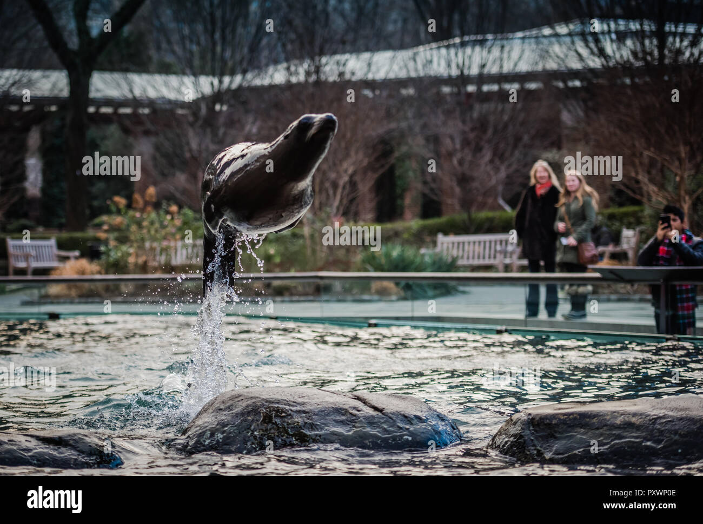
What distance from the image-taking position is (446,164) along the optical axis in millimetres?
22750

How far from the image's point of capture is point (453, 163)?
22312 mm

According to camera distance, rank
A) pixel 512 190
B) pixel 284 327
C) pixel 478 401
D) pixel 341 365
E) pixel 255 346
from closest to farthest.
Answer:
1. pixel 478 401
2. pixel 341 365
3. pixel 255 346
4. pixel 284 327
5. pixel 512 190

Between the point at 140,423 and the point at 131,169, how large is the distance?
60.5ft

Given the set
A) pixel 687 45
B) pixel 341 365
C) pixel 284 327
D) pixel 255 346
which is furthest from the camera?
pixel 687 45

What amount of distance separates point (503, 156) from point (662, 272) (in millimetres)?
15897

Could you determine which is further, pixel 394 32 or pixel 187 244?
pixel 394 32

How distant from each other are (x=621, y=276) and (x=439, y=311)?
2.15m

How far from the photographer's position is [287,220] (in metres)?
3.58

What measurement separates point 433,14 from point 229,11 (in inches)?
279

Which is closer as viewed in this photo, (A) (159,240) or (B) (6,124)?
(A) (159,240)

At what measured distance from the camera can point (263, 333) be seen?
29.7 feet

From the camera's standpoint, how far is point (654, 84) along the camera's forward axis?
46.2 feet

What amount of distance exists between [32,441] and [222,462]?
88 cm

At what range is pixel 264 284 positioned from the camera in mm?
11289

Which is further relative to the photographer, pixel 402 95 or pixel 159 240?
pixel 402 95

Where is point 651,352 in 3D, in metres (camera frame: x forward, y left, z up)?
(6.96, -2.67, -0.80)

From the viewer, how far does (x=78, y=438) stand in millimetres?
3686

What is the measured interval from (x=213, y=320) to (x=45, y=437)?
1.32 meters

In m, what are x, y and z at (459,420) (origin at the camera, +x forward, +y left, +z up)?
(4.66, -0.64, -0.94)

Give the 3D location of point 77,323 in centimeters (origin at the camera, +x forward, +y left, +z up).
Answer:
(991, 347, -78)

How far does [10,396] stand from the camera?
18.6 feet

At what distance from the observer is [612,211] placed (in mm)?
19234
